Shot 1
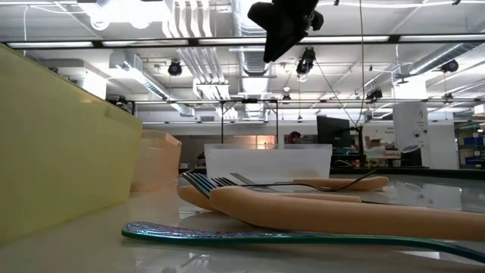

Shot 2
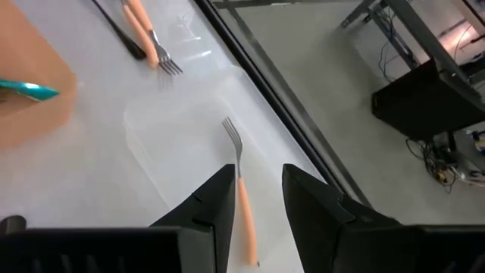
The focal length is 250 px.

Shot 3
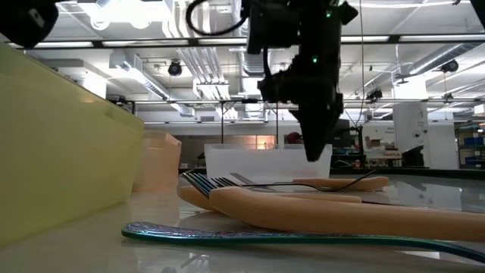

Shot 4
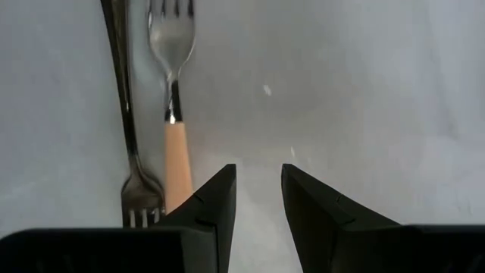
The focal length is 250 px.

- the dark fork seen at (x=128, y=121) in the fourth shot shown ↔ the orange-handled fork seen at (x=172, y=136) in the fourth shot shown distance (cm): 2.6
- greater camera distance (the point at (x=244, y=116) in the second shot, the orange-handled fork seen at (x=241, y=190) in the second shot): point at (x=244, y=116) in the second shot
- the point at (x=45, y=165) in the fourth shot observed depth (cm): 13.5
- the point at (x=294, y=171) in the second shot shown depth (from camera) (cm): 9.6
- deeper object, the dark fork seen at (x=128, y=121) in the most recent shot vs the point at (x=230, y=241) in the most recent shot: dark fork seen at (x=128, y=121) in the most recent shot
